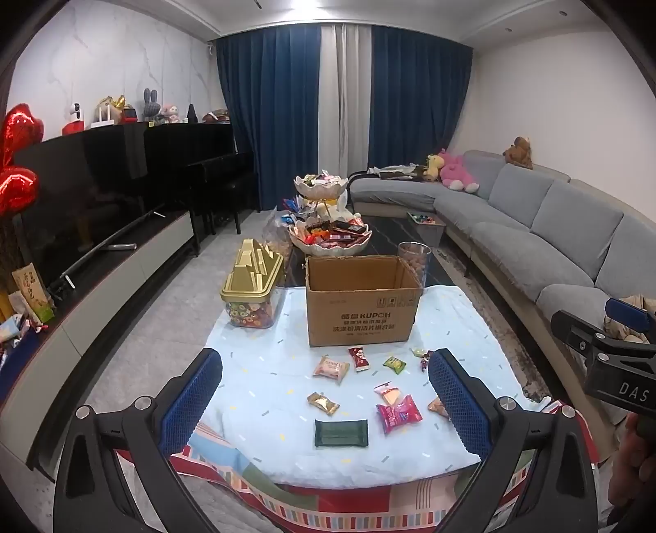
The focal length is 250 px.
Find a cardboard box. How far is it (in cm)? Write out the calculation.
Position in the image: (361, 300)
Edge pixels: (306, 302), (419, 299)
Size in the image = √((419 - 306)² + (302 - 299)²) = 113 px
Actual size ≈ 22.8 cm
Distance from the camera = focal length × actual size / size in the image = 250 × 22.8 / 113 = 50.4 cm
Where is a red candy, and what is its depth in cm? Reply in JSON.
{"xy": [404, 413], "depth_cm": 37.5}
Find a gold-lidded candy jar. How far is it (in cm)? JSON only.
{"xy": [251, 293], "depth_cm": 55.3}
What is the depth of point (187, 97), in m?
1.814
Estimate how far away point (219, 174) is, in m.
1.857
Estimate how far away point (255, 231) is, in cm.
232.5
